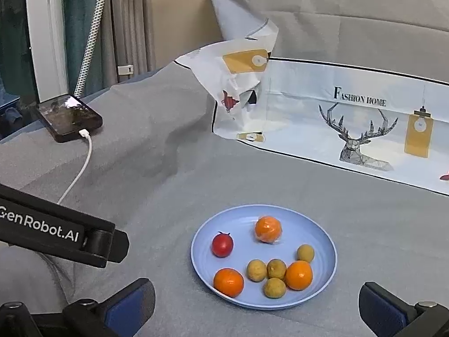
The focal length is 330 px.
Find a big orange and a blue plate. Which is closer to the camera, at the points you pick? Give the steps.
Big orange: pixel (298, 275), depth ≈ 39.8 cm
Blue plate: pixel (237, 221), depth ≈ 50.2 cm
Depths: 39.8 < 50.2
Closer: big orange
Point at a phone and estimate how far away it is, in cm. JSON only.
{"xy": [64, 114], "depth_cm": 43.1}
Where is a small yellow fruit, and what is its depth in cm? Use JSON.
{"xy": [256, 271], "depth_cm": 40.8}
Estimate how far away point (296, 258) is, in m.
0.453
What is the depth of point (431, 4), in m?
0.570
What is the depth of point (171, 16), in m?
0.998
